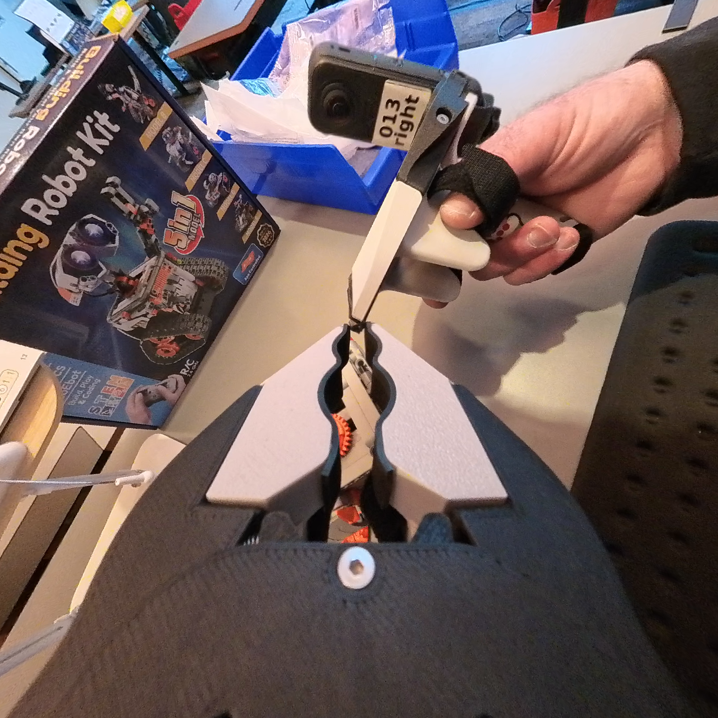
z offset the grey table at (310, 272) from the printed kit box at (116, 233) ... 10 cm
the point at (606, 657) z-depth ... 4 cm
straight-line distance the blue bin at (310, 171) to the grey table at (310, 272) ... 11 cm
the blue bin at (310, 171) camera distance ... 34 cm
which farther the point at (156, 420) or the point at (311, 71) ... the point at (156, 420)
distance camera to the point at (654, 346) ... 20 cm
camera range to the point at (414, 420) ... 8 cm
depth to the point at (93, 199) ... 26 cm
